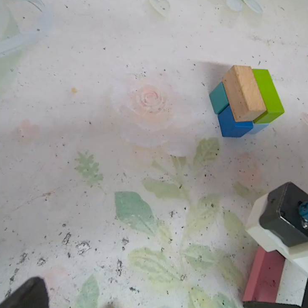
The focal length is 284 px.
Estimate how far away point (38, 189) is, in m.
0.254
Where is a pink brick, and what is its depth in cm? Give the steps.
Pixel: (262, 276)
Edges: (250, 273), (280, 282)
Span in the image = √((280 − 250)² + (282 − 273)²) = 31 px
Real span ≈ 3.4 cm
Depth = focal length × real span / span in the image = 284 × 3.4 / 31 = 31.1 cm
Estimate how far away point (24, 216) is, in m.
0.241
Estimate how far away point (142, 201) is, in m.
0.291
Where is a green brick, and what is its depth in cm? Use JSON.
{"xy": [267, 95], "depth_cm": 35.5}
